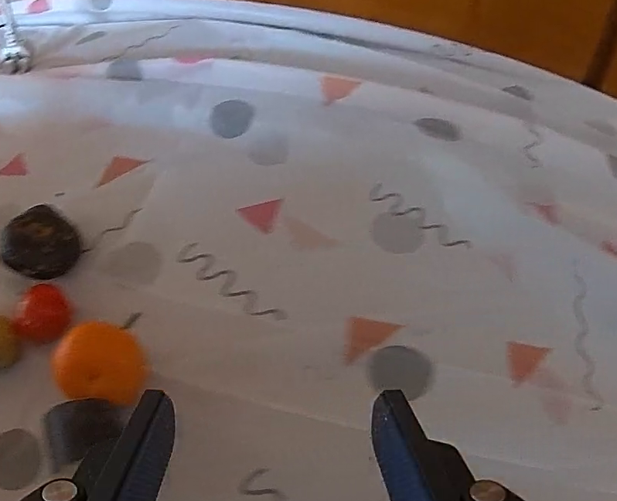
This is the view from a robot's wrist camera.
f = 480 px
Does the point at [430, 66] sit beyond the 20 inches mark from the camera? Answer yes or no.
no
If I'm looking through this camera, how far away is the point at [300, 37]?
0.366 metres
